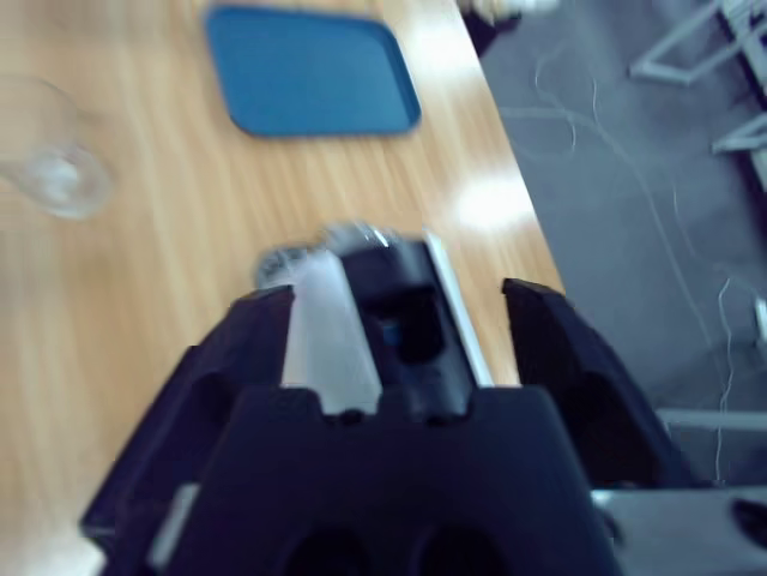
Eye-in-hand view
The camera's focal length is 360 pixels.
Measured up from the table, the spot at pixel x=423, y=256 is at 8.5 in.
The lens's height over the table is 14.4 in.
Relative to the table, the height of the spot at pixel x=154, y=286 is 0.0 in.
